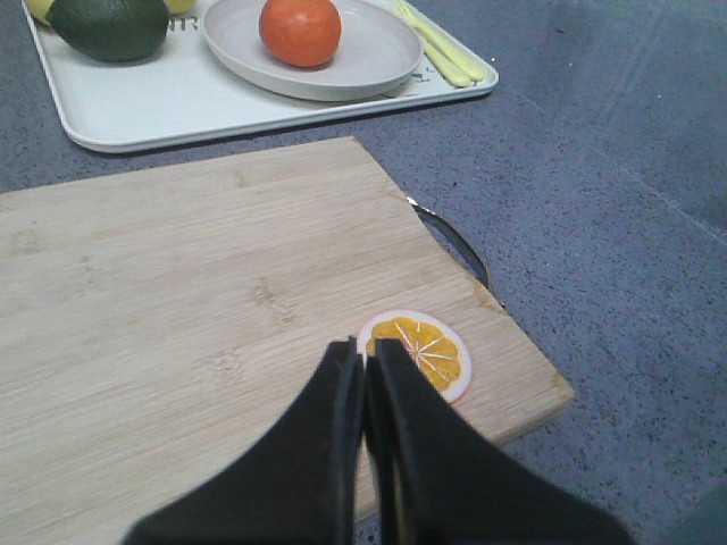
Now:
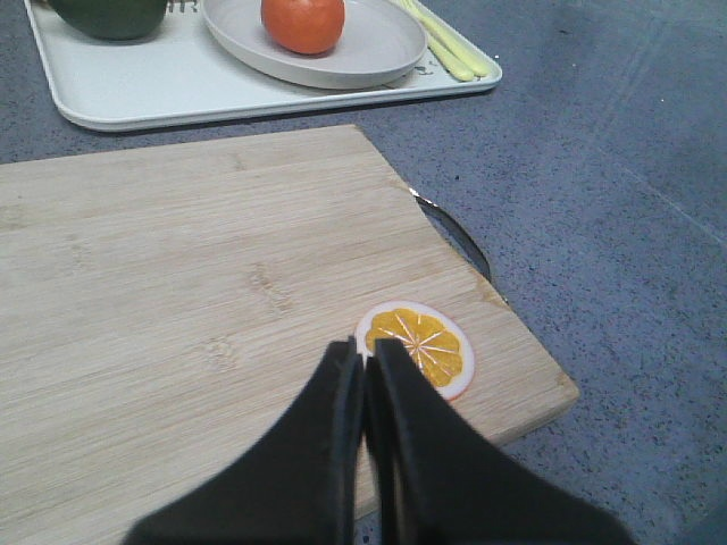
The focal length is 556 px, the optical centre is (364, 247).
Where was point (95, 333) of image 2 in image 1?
[110, 350]
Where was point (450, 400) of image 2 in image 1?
[449, 403]
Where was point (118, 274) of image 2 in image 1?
[130, 293]
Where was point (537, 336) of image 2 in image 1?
[534, 339]
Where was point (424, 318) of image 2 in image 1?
[423, 326]
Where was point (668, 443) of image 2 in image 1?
[662, 438]
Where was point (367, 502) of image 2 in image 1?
[369, 505]
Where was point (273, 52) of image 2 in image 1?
[272, 67]
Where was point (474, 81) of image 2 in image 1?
[470, 86]
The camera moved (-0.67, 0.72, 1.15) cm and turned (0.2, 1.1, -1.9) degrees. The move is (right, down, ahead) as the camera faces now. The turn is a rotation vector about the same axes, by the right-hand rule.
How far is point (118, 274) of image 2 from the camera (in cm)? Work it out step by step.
In image 1: (130, 293)
Lens distortion: small
Without the rotation = (130, 293) rotated by (-0.2, -1.1, 1.9) degrees = (116, 287)
Disparity in y = 287 - 274 = 13 px
Pixels from centre = 287 - 247 = 40 px
Depth = (focal length * move down - pixels from centre * move ahead) / disparity = (556 * 0.72 - 40 * 1.15) / 13 = (400.32 - 46) / 13 = 354.32 / 13 = 27.3 cm
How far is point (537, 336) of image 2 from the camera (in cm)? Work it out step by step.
In image 1: (534, 339)
Lens distortion: small
Without the rotation = (534, 339) rotated by (-0.2, -1.1, 1.9) degrees = (519, 346)
Disparity in x = 519 - 537 = -18 px
Pixels from centre = 519 - 364 = 155 px
Depth = (focal length * move right - pixels from centre * move ahead) / disparity = (556 * (-0.67) - 155 * 1.15) / (-18) = (-372.52 - 178.25) / (-18) = -550.77 / (-18) = 30.6 cm
